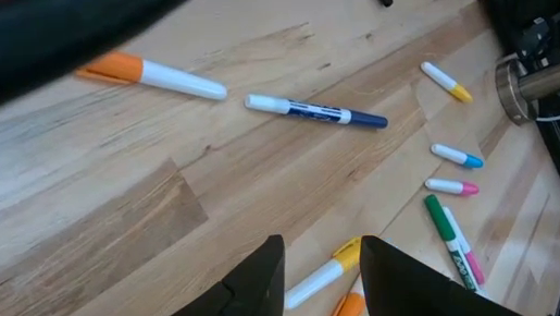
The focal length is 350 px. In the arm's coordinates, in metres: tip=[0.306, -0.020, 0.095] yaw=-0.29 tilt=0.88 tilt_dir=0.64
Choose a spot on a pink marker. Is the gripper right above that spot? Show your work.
Pink marker: pixel (463, 189)
Where the gripper would land: (197, 278)
Error right in the picture ≈ 0.269 m
Error up in the picture ≈ 0.102 m
Picture right, in the arm's axes = (cos(yaw), sin(yaw)) = (cos(-0.29), sin(-0.29)) = (0.958, -0.286)
Picture up, in the arm's axes = (-sin(yaw), cos(yaw)) = (0.286, 0.958)
Move = error right * picture right + error up * picture up = 0.269 * (0.958, -0.286) + 0.102 * (0.286, 0.958) = (0.287, 0.021) m
Target = tip + move = (0.306, -0.020) + (0.287, 0.021) = (0.593, 0.001) m
Distance to move = sqrt(0.287^2 + 0.021^2) = 0.288 m
Lined up (within 0.02 m)? 0.288 >= 0.02, so no
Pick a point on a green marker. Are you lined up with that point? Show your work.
Green marker: pixel (447, 233)
Where the gripper would land: (197, 278)
Error right in the picture ≈ 0.236 m
Error up in the picture ≈ 0.053 m
Picture right, in the arm's axes = (cos(yaw), sin(yaw)) = (cos(-0.29), sin(-0.29)) = (0.958, -0.286)
Picture up, in the arm's axes = (-sin(yaw), cos(yaw)) = (0.286, 0.958)
Move = error right * picture right + error up * picture up = 0.236 * (0.958, -0.286) + 0.053 * (0.286, 0.958) = (0.241, -0.017) m
Target = tip + move = (0.306, -0.020) + (0.241, -0.017) = (0.547, -0.037) m
Distance to move = sqrt(0.241^2 + (-0.017)^2) = 0.242 m
Lined up (within 0.02 m)? 0.242 >= 0.02, so no
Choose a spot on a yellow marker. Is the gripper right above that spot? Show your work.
Yellow marker: pixel (445, 81)
Where the gripper would land: (197, 278)
Error right in the picture ≈ 0.258 m
Error up in the picture ≈ 0.226 m
Picture right, in the arm's axes = (cos(yaw), sin(yaw)) = (cos(-0.29), sin(-0.29)) = (0.958, -0.286)
Picture up, in the arm's axes = (-sin(yaw), cos(yaw)) = (0.286, 0.958)
Move = error right * picture right + error up * picture up = 0.258 * (0.958, -0.286) + 0.226 * (0.286, 0.958) = (0.312, 0.143) m
Target = tip + move = (0.306, -0.020) + (0.312, 0.143) = (0.618, 0.123) m
Distance to move = sqrt(0.312^2 + 0.143^2) = 0.343 m
Lined up (within 0.02 m)? 0.343 >= 0.02, so no
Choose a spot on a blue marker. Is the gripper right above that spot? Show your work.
Blue marker: pixel (261, 102)
Where the gripper would land: (197, 278)
Error right in the picture ≈ 0.029 m
Error up in the picture ≈ 0.116 m
Picture right, in the arm's axes = (cos(yaw), sin(yaw)) = (cos(-0.29), sin(-0.29)) = (0.958, -0.286)
Picture up, in the arm's axes = (-sin(yaw), cos(yaw)) = (0.286, 0.958)
Move = error right * picture right + error up * picture up = 0.029 * (0.958, -0.286) + 0.116 * (0.286, 0.958) = (0.061, 0.103) m
Target = tip + move = (0.306, -0.020) + (0.061, 0.103) = (0.367, 0.083) m
Distance to move = sqrt(0.061^2 + 0.103^2) = 0.120 m
Lined up (within 0.02 m)? 0.120 >= 0.02, so no
